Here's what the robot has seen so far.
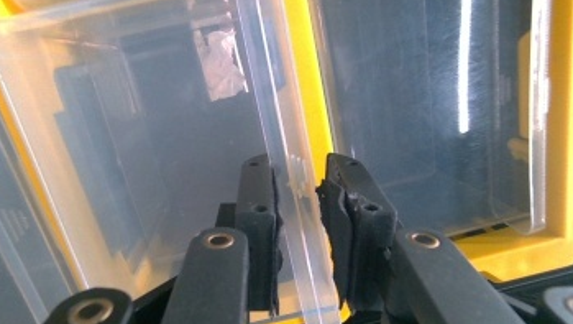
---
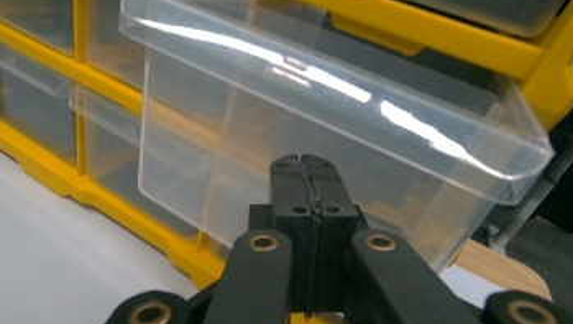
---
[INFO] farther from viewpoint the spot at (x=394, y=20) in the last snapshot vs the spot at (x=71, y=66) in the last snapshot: the spot at (x=71, y=66) in the last snapshot
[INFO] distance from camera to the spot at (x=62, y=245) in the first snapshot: 11.1 centimetres
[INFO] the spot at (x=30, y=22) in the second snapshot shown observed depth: 24.1 centimetres
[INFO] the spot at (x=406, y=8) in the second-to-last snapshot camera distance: 12.7 centimetres
